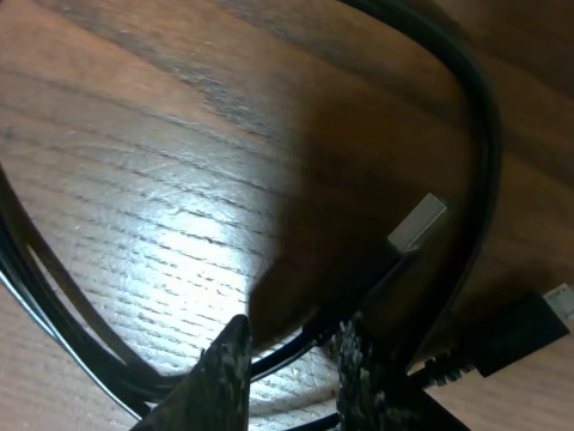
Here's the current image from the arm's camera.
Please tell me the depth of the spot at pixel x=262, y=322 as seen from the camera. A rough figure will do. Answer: It's about 4 inches away.
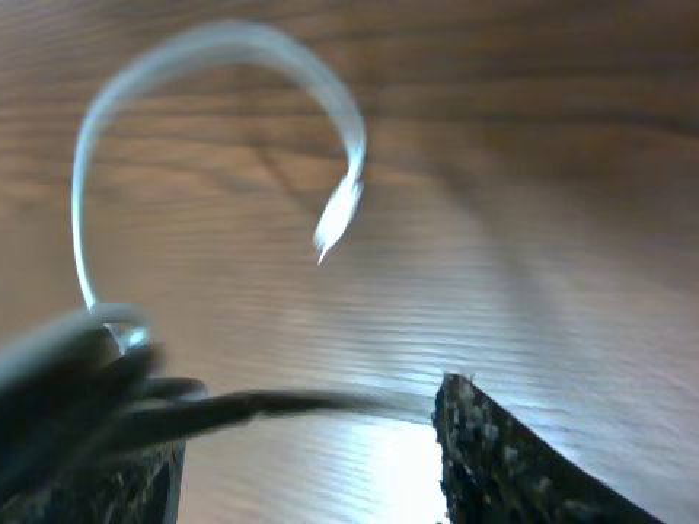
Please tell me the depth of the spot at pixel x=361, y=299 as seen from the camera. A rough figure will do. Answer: It's about 7 inches away.
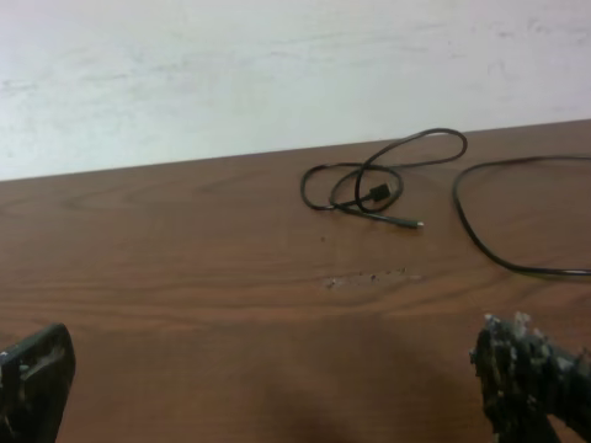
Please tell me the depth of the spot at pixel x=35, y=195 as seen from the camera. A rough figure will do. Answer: It's about 22 inches away.
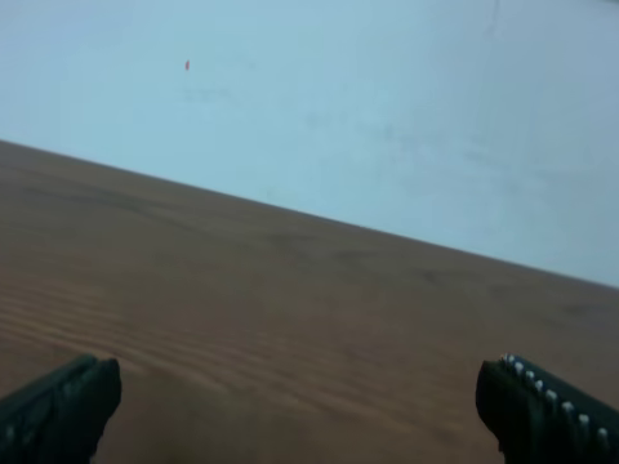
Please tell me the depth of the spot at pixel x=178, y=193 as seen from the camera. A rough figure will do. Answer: It's about 23 inches away.
